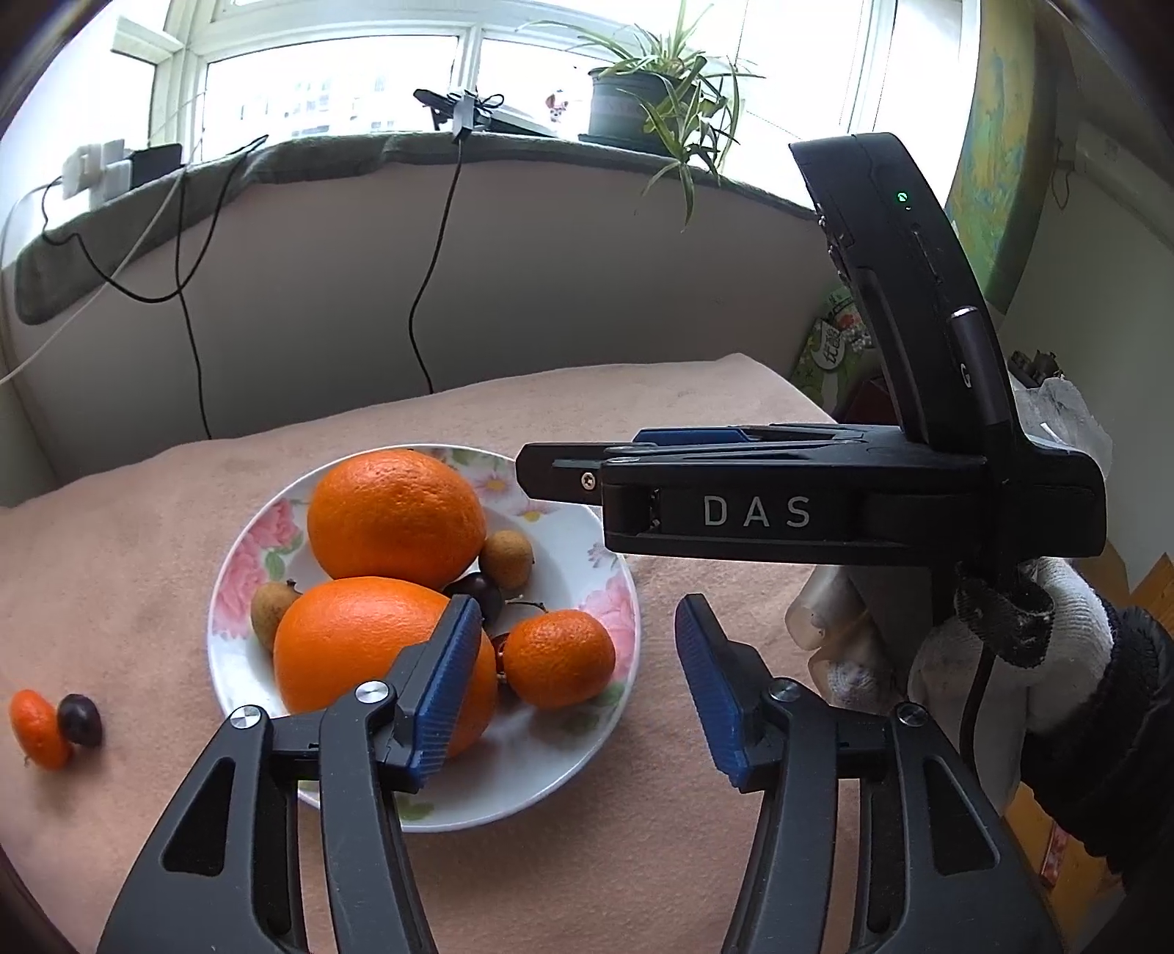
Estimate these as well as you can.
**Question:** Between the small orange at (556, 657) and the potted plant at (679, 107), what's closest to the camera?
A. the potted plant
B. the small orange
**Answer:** B

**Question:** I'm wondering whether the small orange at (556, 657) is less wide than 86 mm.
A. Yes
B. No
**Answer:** A

